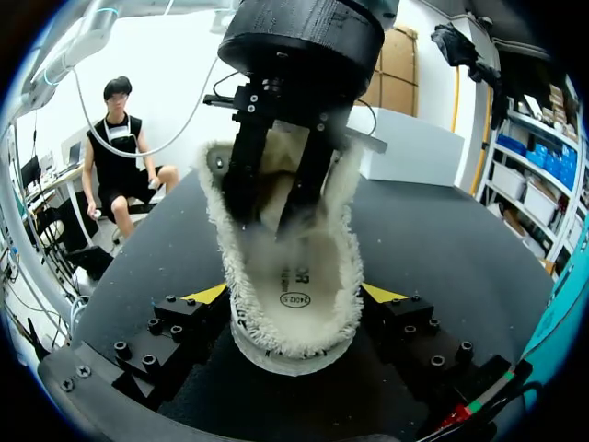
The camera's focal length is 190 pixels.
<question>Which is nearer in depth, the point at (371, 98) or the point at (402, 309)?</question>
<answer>The point at (402, 309)</answer>
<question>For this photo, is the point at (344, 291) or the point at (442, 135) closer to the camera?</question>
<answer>The point at (344, 291)</answer>
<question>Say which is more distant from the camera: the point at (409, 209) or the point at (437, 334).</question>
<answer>The point at (409, 209)</answer>
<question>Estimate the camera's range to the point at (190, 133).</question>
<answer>Roughly 1294 mm</answer>
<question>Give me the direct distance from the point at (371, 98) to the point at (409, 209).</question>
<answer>Roughly 1319 mm</answer>
